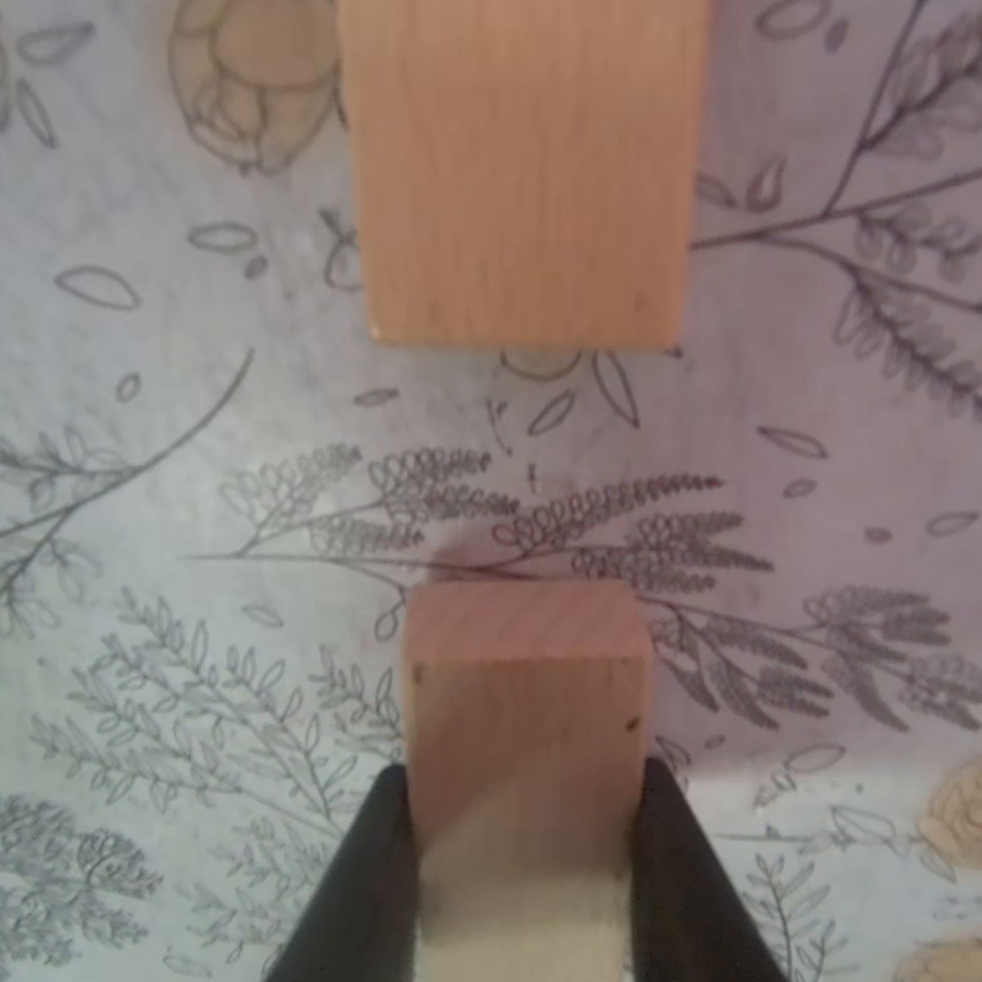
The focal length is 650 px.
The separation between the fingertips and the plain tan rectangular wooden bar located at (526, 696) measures 2.9 cm.
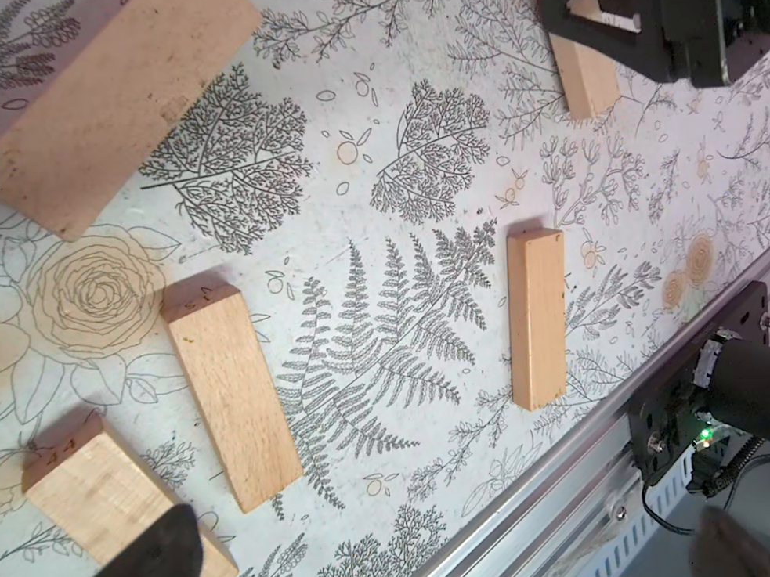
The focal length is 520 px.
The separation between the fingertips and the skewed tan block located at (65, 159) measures 13.8 cm.
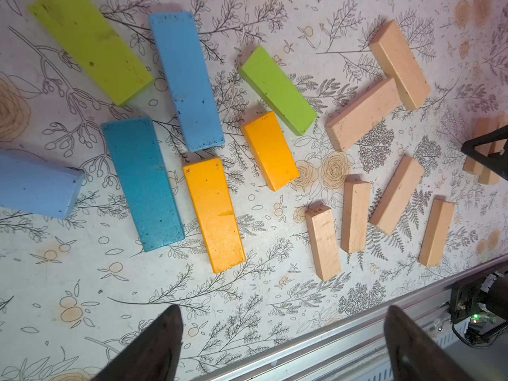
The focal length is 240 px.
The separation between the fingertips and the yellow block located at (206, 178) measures 12.1 cm.
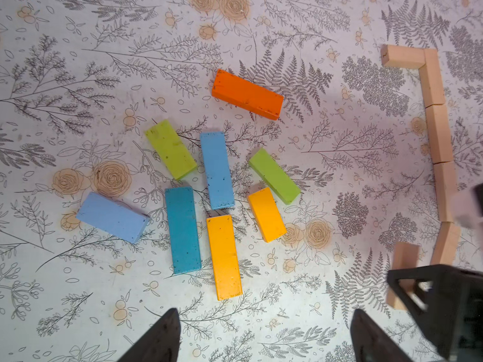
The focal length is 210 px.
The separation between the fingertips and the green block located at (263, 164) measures 19.7 cm.
